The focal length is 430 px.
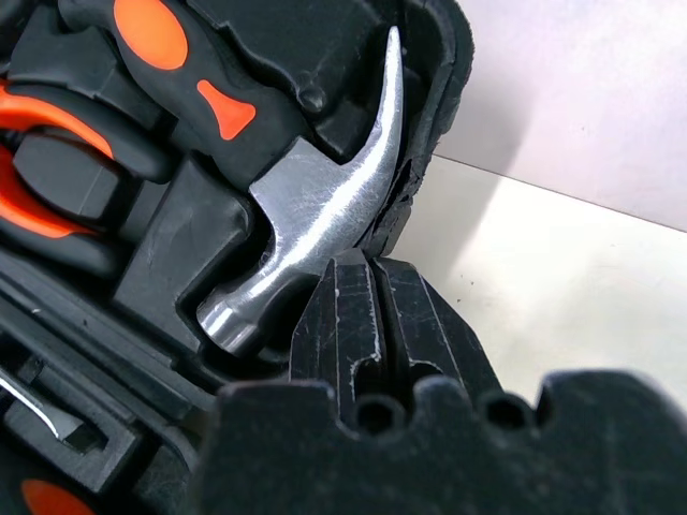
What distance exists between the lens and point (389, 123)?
115 mm

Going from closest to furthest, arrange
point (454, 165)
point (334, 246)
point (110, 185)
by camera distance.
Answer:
point (334, 246), point (110, 185), point (454, 165)

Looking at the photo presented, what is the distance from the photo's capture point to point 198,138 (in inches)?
5.52

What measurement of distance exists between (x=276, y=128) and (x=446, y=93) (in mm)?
48

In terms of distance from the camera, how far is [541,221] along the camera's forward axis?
0.155 metres

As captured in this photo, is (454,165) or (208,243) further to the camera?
(454,165)

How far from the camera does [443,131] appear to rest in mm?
120

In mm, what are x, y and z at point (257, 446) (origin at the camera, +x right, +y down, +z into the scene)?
(-10, 24, 52)

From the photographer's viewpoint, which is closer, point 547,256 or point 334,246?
point 334,246

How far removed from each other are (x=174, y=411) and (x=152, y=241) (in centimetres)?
5.1

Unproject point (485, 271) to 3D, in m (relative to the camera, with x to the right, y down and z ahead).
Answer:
(0.051, 0.006, 0.150)

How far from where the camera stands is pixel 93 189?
5.53 inches

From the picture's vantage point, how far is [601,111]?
0.558ft

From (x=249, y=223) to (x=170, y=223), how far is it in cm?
2.3

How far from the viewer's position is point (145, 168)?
0.137m

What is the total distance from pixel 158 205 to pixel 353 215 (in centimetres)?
6.0

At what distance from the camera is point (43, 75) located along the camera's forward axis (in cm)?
14.3

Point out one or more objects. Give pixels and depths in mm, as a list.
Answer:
- hammer (311, 205): 119 mm
